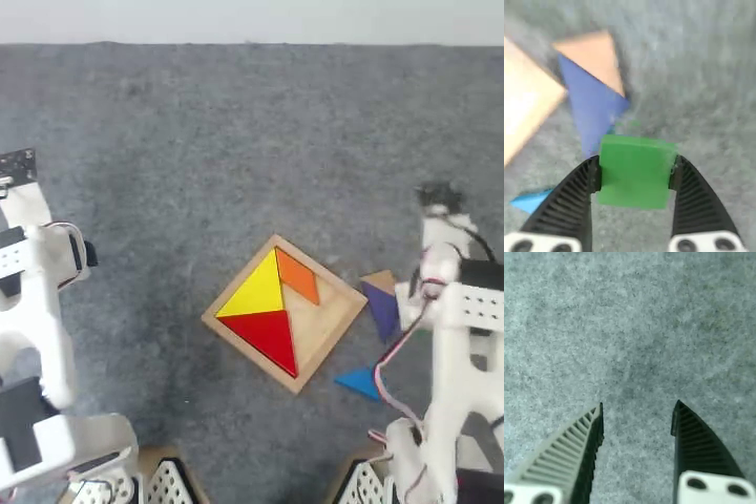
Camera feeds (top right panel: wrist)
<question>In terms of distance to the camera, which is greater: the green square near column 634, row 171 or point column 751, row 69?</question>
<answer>point column 751, row 69</answer>
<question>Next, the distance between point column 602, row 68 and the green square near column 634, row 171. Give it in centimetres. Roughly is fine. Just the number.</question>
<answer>7</answer>
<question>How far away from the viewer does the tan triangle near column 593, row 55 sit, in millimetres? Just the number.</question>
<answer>147</answer>
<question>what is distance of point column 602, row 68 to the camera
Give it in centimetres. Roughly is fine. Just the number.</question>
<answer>15</answer>
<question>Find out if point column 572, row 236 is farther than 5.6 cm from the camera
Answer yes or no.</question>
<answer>Yes</answer>
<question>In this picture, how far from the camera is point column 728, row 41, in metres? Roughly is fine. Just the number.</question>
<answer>0.14</answer>
